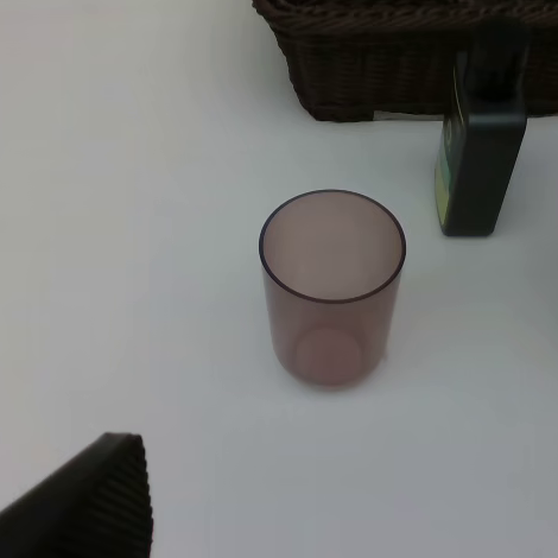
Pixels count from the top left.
Operator: The purple-brown cup is on the left or the right of the end effector?
Robot: left
Operator: Are the gripper and the dark green bottle aligned to within 0.05 m? (yes/no)
Robot: no
Operator: How far is the purple-brown cup beyond where the jaws currently end, along the gripper axis? In m, please.
Robot: 0.278
Operator: From the tips of the fingers, how far forward along the approach axis is the dark green bottle? In m, please.
Robot: 0.333
